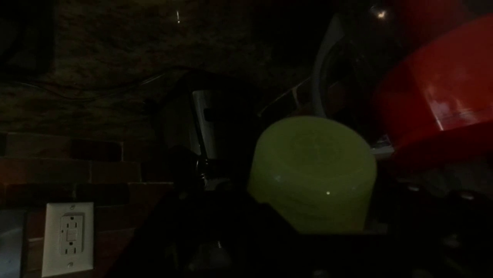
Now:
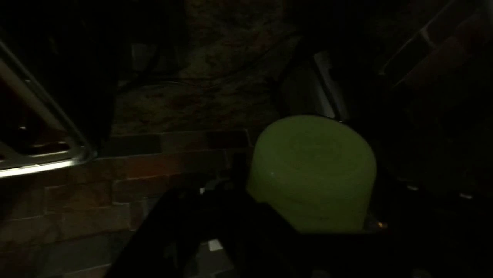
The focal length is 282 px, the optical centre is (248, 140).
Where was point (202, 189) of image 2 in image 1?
[50, 205]
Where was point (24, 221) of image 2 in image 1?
out of view
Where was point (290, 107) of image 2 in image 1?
[166, 134]
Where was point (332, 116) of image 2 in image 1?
[200, 153]
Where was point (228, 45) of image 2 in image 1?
[105, 62]
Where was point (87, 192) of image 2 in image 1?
out of view
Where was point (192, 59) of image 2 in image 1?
[58, 66]
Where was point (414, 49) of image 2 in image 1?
[284, 103]
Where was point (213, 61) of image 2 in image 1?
[85, 73]
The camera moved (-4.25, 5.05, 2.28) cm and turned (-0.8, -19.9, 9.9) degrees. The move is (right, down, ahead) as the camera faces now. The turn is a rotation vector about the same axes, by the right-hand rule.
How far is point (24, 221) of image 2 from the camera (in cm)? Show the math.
Match in image 1: out of view, so can't triangulate
Depth ≈ 46.7 cm
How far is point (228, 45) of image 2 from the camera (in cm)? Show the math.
Match in image 1: (105, 62)
Lens distortion: small
With the camera's turn undone = (105, 62) rotated by (0.8, 19.9, -9.9) degrees = (203, 82)
Parallax in y = 82 - 45 = 37 px
Pixels from centre = 82 - 140 = -58 px
Depth = (focal length × move down - pixels from centre × move ahead) / parallax = (282 × 5.05 - (-58) × 2.28) / 37 = (1424.1 - (-132.24)) / 37 = 1556.34 / 37 = 42.1 cm
